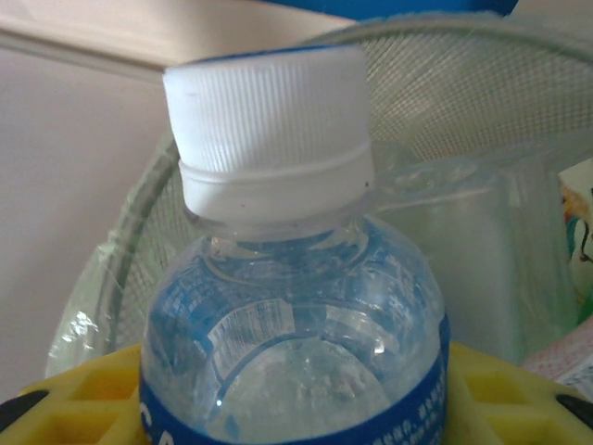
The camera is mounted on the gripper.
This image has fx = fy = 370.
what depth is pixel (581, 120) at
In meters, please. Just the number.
0.164

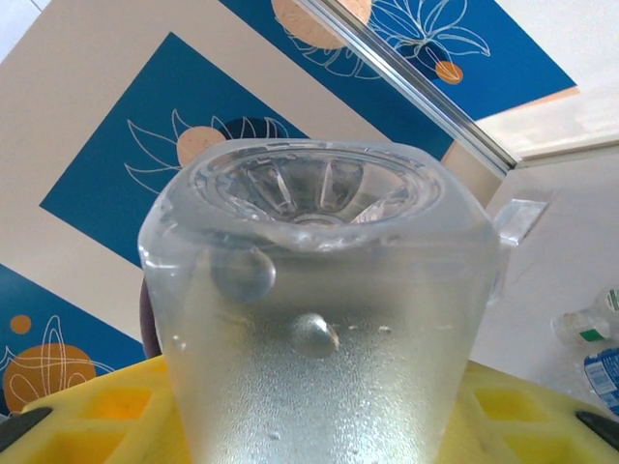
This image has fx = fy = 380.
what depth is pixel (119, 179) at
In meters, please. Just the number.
0.719

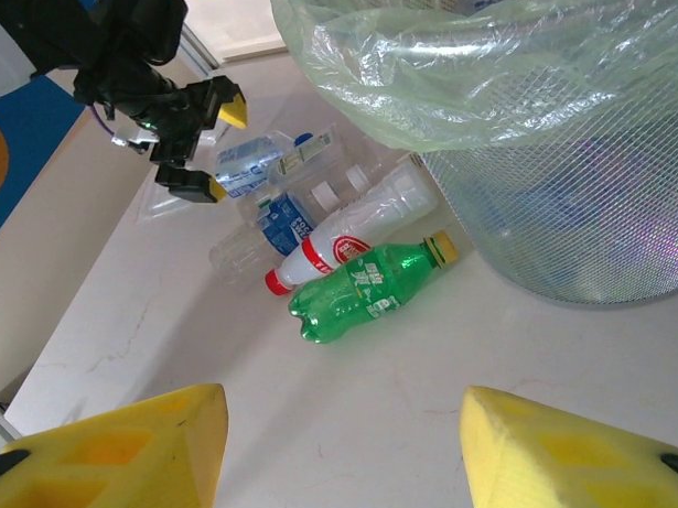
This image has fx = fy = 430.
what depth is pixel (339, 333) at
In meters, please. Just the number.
0.408

